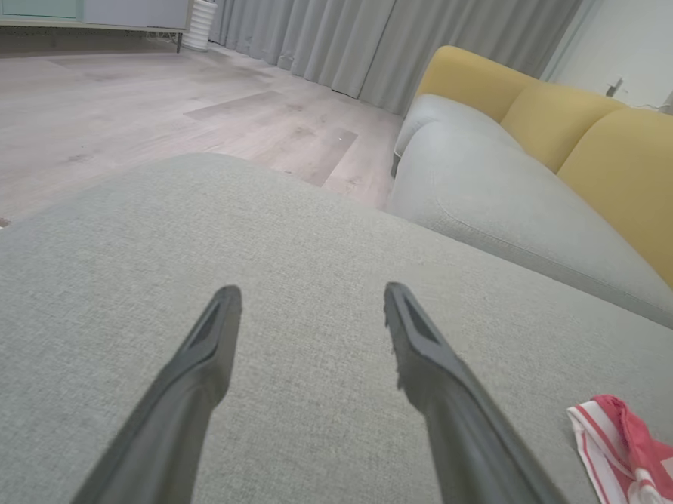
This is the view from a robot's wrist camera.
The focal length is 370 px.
> how much further is point column 538, row 8 than point column 185, row 403 from the cam
(A) 3.1 metres (B) 1.6 metres
A
> Say how far point column 168, row 149 is from point column 538, row 8.
(A) 2.0 metres (B) 3.4 metres
B
> Please tell me the depth of point column 615, row 50 as seen from the camera.
(A) 2.2 metres (B) 1.4 metres
A
> I'd like the distance from the camera to point column 464, row 105.
(A) 2.7 metres (B) 0.9 metres (C) 1.3 metres (D) 1.9 metres
A
> what is the distance from camera to point column 445, row 37 minus the distance to point column 168, row 149
(A) 2.1 metres (B) 3.0 metres
A
> Can you estimate how far point column 106, row 297 is from point column 615, row 50?
(A) 2.9 metres (B) 1.5 metres (C) 5.7 metres (D) 0.8 metres
A
